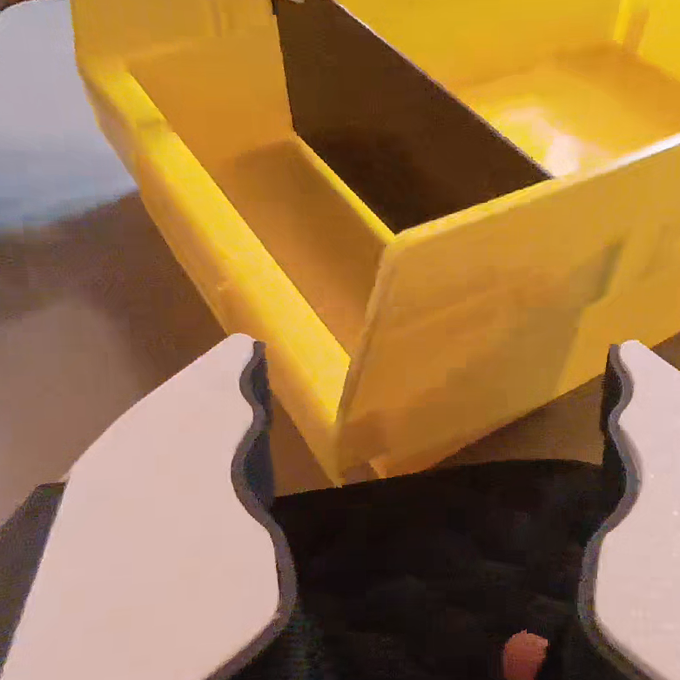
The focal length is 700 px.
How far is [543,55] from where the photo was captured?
37.4 centimetres

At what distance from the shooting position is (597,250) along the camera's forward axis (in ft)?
0.523

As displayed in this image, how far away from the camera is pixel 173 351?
0.252 metres

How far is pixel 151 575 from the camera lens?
0.261 feet

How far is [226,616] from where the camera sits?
0.241 ft

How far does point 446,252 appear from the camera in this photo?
0.431ft

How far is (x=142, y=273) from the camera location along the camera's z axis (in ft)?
0.920
